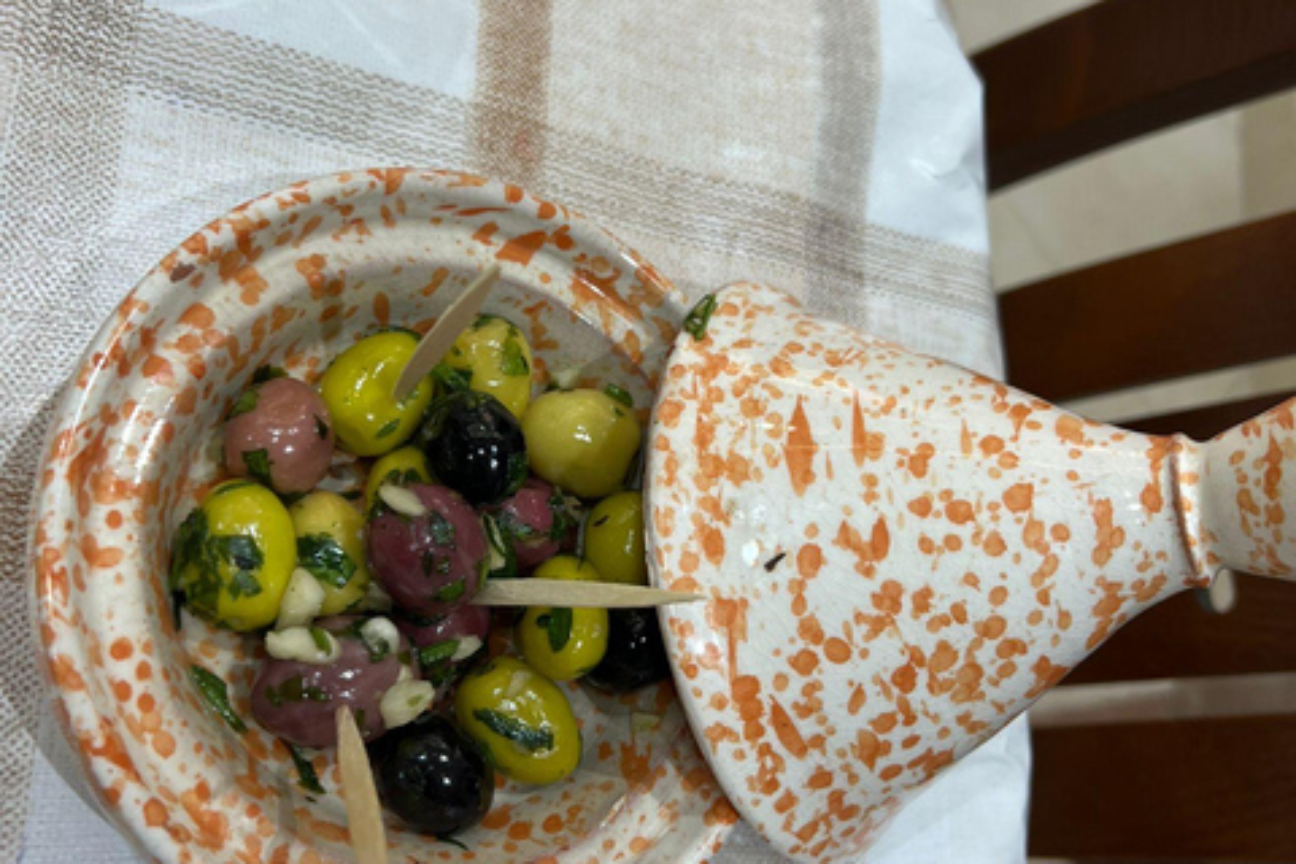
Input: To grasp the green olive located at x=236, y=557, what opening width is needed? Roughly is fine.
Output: 2 centimetres
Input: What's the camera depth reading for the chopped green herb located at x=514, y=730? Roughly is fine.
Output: 29 centimetres
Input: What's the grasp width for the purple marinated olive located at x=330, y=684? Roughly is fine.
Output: 2 centimetres
